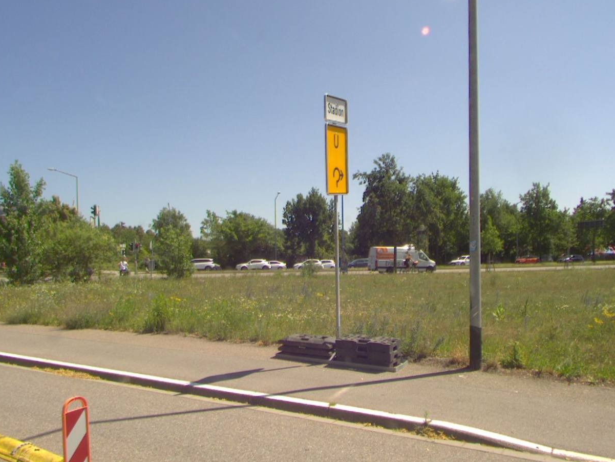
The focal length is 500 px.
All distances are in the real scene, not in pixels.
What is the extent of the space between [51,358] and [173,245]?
80.5ft

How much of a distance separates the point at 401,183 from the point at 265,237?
25649 mm

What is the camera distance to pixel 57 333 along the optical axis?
33.3 feet

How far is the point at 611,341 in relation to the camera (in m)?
7.39

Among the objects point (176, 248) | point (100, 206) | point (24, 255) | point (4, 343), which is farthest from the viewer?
point (100, 206)

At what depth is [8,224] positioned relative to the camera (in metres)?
24.9

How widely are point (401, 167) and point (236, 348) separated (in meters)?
41.2

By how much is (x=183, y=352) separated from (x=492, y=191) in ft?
256

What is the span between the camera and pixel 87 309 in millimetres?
10850

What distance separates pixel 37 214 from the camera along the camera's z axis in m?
25.3

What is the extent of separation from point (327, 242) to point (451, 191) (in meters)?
20.1

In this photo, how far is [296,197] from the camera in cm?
6964

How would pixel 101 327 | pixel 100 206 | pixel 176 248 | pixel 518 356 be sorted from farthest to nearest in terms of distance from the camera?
pixel 100 206 > pixel 176 248 > pixel 101 327 > pixel 518 356

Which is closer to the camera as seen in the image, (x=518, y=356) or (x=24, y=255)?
(x=518, y=356)

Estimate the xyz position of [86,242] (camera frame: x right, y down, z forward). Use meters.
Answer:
(-11.90, 0.60, 27.03)

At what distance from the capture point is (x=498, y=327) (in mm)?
9618

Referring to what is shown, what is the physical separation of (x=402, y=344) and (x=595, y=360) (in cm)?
255

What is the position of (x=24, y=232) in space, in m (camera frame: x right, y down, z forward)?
(-13.63, 0.06, 24.20)

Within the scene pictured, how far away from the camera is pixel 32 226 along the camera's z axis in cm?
2489

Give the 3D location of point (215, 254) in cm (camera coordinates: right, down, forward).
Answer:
(-1330, 329, 7250)

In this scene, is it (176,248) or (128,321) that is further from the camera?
(176,248)

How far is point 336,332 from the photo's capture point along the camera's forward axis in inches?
327

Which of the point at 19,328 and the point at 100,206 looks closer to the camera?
the point at 19,328
